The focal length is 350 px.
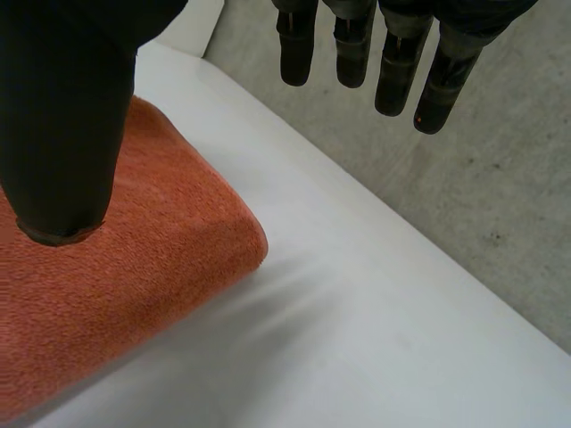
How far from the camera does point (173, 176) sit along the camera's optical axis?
0.852 feet

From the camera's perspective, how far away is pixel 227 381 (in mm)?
207

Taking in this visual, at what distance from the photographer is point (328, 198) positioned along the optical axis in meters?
0.534

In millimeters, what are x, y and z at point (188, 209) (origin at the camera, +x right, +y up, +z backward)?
(-64, 1, -242)

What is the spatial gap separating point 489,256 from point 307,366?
1.577 feet

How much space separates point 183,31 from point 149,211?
2.422 feet

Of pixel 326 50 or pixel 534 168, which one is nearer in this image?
pixel 534 168

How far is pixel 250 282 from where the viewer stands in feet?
0.942

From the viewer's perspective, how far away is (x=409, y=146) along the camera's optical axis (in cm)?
64.7

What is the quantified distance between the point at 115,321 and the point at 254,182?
0.937 feet

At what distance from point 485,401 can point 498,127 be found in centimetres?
42.6

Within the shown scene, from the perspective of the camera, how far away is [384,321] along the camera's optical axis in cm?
34.2

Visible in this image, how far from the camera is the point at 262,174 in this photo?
1.565 ft

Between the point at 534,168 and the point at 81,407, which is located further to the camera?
the point at 534,168

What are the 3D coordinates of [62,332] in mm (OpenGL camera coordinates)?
(-100, -55, -159)

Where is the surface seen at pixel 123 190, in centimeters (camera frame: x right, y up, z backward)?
(-10.5, 1.4, -23.1)

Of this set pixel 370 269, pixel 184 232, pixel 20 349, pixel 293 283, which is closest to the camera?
pixel 20 349

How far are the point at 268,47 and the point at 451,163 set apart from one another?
474mm

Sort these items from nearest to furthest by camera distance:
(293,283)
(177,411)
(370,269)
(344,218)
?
(177,411) < (293,283) < (370,269) < (344,218)

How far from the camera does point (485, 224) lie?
59.0cm

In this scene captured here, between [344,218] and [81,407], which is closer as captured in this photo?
[81,407]

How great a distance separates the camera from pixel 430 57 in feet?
1.989

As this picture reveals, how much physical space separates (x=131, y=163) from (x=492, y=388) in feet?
1.290
